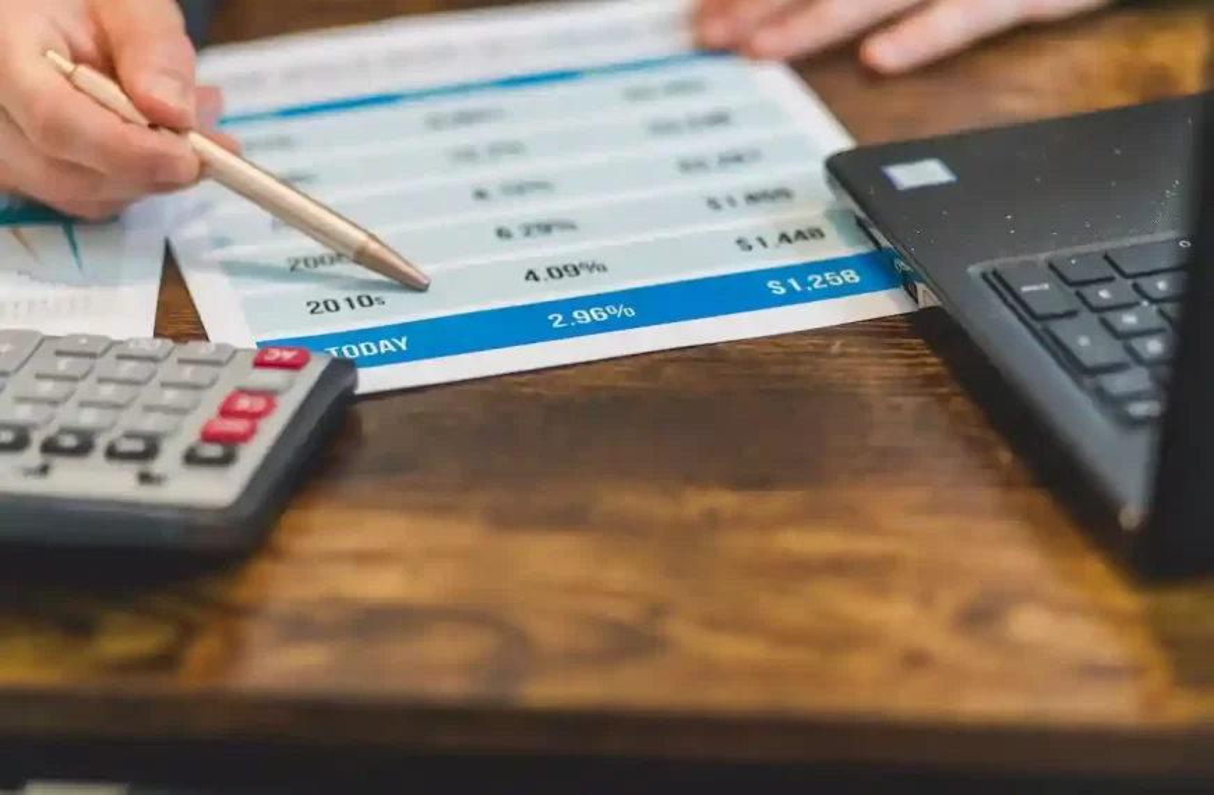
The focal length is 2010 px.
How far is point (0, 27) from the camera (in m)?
0.575
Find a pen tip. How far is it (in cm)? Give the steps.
Position in the image: (392, 265)
Edges: (362, 250), (429, 286)
Apparent span = √((429 − 362)² + (286 − 250)²) = 76 px
Actual span ≈ 2.1 cm
Depth = focal length × actual span / apparent span = 2010 × 2.1 / 76 = 55.5 cm
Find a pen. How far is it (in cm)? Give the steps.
Position in the image: (258, 184)
Edges: (46, 56), (429, 288)
Apparent span = √((429 − 46)² + (288 − 56)²) = 448 px
Actual span ≈ 12.7 cm
Depth = focal length × actual span / apparent span = 2010 × 12.7 / 448 = 57.0 cm
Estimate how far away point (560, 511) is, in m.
0.475
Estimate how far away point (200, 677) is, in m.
0.438
